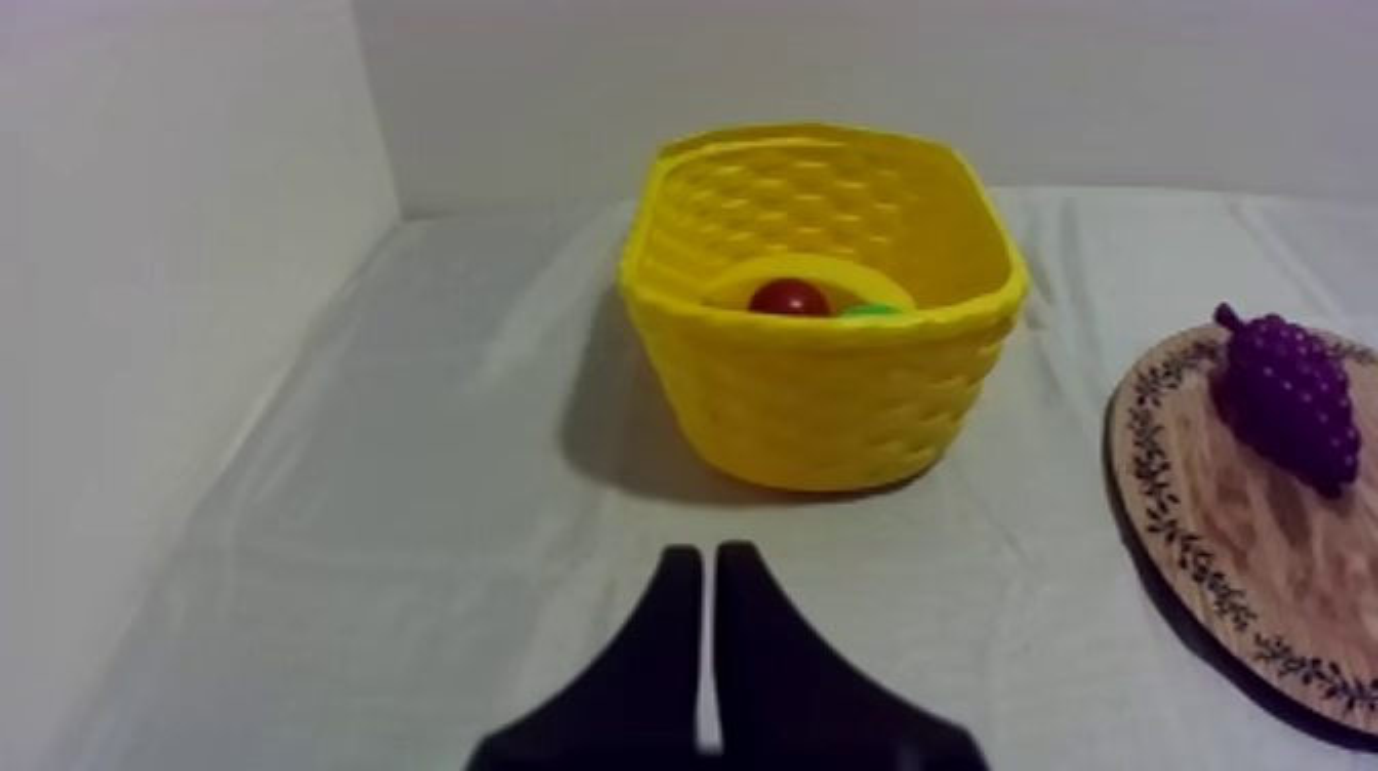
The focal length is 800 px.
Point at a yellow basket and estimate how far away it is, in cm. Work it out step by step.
Pixel: (821, 402)
Edges: (630, 307), (1018, 307)
Size in the image = 1018 − 630 = 388 px
True size ≈ 17.2 cm
Depth = focal length × true size / size in the image = 800 × 17.2 / 388 = 35.5 cm
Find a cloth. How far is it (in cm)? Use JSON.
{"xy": [452, 499], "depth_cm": 41.9}
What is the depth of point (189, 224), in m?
0.43
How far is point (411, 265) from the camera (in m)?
0.65
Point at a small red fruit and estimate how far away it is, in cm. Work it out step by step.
Pixel: (786, 290)
Edges: (753, 297), (823, 297)
Size in the image = 823 − 753 = 70 px
True size ≈ 4.1 cm
Depth = focal length × true size / size in the image = 800 × 4.1 / 70 = 46.9 cm
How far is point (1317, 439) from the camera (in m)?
0.33
